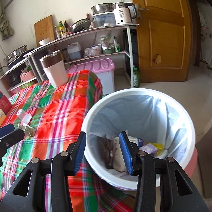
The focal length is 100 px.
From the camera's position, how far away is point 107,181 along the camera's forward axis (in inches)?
4.71

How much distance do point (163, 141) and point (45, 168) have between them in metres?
0.293

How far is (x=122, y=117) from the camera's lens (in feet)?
0.961

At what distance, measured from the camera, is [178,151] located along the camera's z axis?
0.533 ft

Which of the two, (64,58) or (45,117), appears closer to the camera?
(45,117)

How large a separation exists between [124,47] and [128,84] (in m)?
0.485

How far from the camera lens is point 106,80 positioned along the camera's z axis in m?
0.958

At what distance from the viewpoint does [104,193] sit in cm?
16.7

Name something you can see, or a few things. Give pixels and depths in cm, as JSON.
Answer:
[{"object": "bin", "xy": [136, 92], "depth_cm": 26.7}]

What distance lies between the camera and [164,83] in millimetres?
1149

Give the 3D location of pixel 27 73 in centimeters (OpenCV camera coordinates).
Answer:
(-86.7, -38.2, 83.1)

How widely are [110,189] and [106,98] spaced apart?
0.743ft

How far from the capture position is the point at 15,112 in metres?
0.298

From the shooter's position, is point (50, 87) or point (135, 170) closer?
point (135, 170)

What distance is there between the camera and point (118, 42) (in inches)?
39.58

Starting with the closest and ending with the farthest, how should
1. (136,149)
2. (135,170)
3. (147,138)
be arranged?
(135,170)
(136,149)
(147,138)

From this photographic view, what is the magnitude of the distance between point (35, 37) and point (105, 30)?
3.249 feet

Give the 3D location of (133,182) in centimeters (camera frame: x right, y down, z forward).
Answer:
(4.0, 10.7, 10.7)
